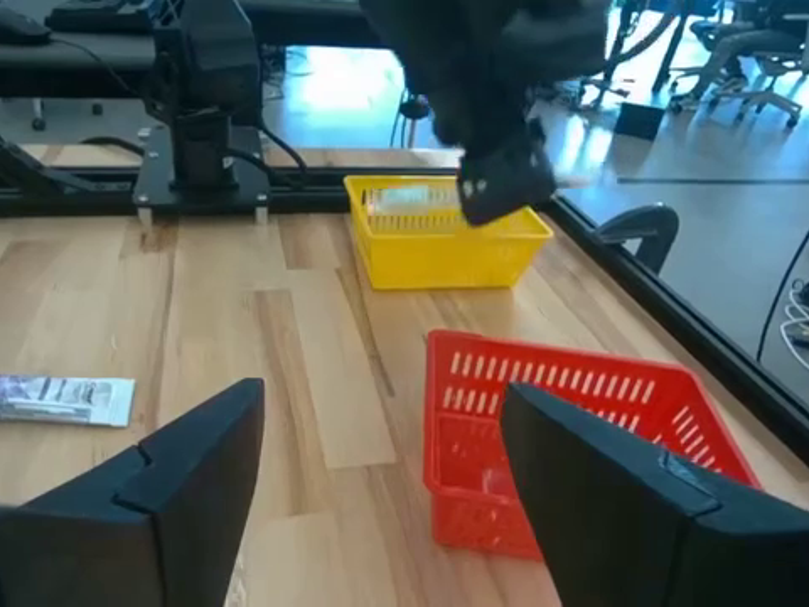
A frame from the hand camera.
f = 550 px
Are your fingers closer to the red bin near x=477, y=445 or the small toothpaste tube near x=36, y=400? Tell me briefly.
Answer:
My pick is the red bin.
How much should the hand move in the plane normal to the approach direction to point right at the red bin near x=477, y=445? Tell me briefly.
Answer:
It's 2.7 inches right and 5.3 inches down.
